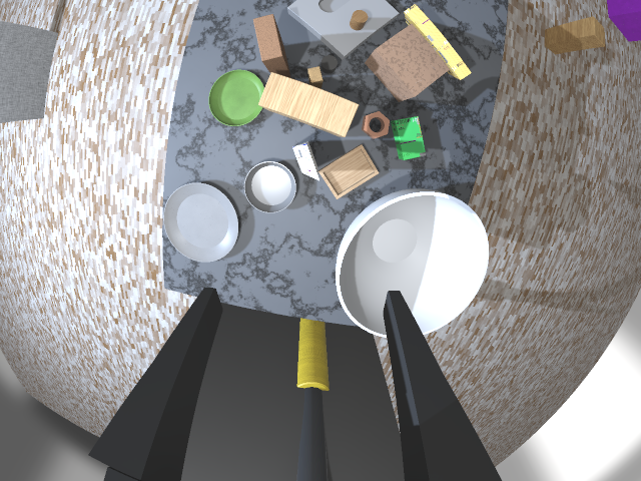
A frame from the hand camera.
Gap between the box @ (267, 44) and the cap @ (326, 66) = 4.9 centimetres
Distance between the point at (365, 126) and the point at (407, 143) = 7.1 centimetres
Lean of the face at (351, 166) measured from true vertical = 90 deg
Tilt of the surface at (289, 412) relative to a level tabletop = 90 deg
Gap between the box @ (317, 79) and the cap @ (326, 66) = 1.2 centimetres
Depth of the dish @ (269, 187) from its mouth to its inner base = 1.7 centimetres
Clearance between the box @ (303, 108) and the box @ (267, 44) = 0.6 centimetres
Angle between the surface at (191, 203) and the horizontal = 0 deg
